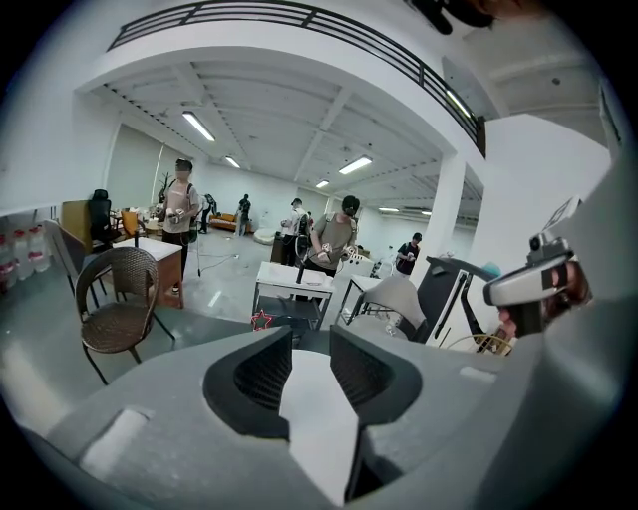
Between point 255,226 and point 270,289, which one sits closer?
point 270,289

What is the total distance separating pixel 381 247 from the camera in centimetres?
527.7

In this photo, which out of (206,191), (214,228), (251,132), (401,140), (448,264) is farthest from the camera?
(214,228)

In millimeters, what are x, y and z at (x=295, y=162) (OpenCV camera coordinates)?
(-622, -2744, 4190)

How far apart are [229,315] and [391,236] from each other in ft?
17.848

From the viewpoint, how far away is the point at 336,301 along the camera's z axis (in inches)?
105.83

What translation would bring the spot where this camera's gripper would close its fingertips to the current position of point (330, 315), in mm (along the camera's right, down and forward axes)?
(216, 923, 2090)

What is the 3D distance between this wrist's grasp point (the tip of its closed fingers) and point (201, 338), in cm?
135.3

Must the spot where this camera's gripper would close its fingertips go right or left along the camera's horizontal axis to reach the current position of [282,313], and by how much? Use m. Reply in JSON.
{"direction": "left", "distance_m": 0.329}

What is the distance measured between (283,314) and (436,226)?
199.3 centimetres

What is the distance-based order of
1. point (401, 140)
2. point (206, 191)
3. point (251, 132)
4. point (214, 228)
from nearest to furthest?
point (401, 140)
point (251, 132)
point (206, 191)
point (214, 228)

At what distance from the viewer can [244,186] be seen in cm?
485.7

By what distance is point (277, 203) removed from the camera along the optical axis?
521.9 centimetres

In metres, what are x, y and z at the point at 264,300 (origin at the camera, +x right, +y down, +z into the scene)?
(-0.532, 0.503, 1.475)

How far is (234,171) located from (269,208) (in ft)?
6.201

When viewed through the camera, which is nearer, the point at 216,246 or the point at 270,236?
the point at 216,246

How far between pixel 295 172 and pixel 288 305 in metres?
4.742

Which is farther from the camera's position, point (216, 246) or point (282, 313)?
point (216, 246)

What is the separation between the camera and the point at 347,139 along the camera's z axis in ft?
7.502

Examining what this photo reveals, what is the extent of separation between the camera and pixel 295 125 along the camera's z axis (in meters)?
2.200

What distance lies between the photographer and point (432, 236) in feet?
5.116

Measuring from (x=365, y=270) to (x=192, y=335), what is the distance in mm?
4284

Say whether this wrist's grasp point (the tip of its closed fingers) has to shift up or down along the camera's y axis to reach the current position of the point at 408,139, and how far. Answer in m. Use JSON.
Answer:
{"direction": "up", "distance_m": 1.790}

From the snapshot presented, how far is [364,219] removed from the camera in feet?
16.287

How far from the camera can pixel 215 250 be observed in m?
3.402

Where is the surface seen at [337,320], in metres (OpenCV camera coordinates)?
(0.303, 0.964, 1.993)

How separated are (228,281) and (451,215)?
11.051 feet
